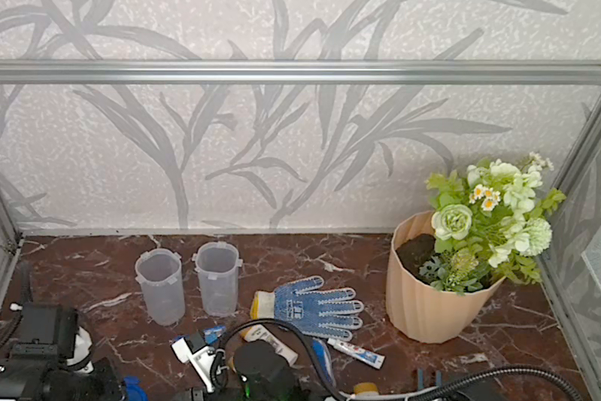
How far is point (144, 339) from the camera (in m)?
1.060
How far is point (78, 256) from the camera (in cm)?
119.7
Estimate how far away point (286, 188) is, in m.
1.188
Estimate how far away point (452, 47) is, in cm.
95.8
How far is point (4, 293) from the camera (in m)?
1.141
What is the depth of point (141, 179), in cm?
116.3
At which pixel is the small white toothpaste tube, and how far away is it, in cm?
(377, 361), 101.7 cm
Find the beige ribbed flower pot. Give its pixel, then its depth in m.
(426, 312), 0.952 m
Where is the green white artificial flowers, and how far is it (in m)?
(493, 212), 0.858 m
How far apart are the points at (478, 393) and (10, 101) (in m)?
0.933
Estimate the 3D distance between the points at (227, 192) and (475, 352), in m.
0.594
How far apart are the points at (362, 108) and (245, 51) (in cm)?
24.7
